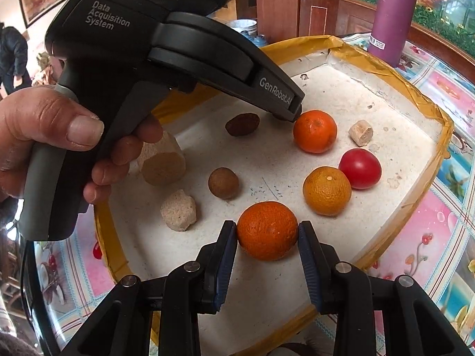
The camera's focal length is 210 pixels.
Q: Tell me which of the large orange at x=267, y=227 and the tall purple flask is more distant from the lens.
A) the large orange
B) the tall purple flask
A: B
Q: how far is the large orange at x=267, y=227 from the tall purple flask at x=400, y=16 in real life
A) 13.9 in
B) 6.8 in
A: A
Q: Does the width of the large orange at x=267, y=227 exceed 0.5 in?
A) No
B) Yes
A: B
